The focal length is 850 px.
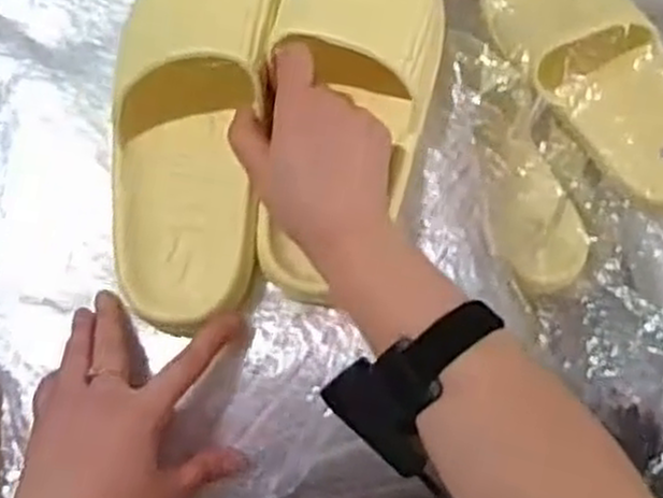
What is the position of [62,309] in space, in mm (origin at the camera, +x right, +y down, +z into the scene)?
(-178, 40, 567)

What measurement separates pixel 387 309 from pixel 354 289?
23 mm

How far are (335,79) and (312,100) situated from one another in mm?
25

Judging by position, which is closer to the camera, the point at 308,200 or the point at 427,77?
the point at 308,200

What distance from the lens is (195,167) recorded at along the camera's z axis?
0.560 m

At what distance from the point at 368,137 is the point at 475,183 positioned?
9.6cm

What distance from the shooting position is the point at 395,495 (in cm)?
54.4

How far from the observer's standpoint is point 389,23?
0.546m

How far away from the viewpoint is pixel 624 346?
1.912 feet

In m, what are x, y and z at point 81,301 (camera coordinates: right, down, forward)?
(-0.167, 0.035, 0.570)

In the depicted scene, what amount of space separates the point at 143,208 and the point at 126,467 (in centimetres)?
16.8

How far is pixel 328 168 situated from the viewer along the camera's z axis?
0.498m

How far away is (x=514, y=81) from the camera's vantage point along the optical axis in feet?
2.093

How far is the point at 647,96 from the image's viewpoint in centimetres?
63.8

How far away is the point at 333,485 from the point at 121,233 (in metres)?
0.207

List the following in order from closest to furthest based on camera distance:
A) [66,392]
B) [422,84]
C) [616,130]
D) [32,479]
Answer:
[32,479] → [66,392] → [422,84] → [616,130]

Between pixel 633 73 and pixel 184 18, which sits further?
pixel 633 73

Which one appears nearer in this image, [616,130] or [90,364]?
[90,364]

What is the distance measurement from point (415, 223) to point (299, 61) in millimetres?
130

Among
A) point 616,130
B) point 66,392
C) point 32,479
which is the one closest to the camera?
point 32,479

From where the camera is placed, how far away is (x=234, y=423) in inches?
21.05

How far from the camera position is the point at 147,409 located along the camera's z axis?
0.474m

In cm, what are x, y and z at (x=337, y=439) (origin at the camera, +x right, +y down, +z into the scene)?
(0.4, 11.9, 53.2)
